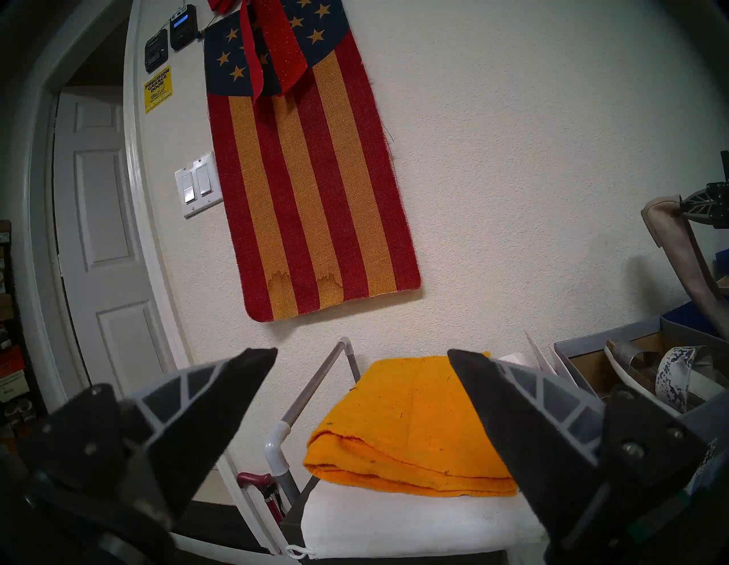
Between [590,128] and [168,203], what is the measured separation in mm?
869

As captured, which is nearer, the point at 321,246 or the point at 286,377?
the point at 321,246

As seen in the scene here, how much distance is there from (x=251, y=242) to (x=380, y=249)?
9.98 inches

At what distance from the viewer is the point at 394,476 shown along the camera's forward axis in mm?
187

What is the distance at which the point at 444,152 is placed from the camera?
46.2 centimetres

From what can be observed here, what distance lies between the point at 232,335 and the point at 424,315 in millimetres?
407

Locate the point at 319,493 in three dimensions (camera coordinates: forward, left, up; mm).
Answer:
(207, 35, -174)

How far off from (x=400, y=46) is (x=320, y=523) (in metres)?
0.680

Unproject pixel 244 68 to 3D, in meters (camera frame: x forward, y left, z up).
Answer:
(0.520, 0.251, 0.452)

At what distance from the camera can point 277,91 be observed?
19.54 inches

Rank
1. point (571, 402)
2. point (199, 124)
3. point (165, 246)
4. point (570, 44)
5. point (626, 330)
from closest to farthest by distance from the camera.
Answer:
point (571, 402) → point (626, 330) → point (570, 44) → point (199, 124) → point (165, 246)

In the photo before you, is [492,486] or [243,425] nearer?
[492,486]

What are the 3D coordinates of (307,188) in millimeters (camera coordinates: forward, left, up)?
(512, 103, 174)

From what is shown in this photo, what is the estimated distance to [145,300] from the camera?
1.173m

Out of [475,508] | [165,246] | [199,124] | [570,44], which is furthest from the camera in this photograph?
[165,246]

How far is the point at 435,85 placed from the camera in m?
0.452

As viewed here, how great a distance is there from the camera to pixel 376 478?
201mm

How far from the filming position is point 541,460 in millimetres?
60

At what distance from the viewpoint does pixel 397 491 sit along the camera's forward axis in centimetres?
19.1

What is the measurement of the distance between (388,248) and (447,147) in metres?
0.201

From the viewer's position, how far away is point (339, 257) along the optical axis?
20.22 inches

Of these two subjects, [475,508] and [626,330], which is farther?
[626,330]

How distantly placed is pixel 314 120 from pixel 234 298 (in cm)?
39.0
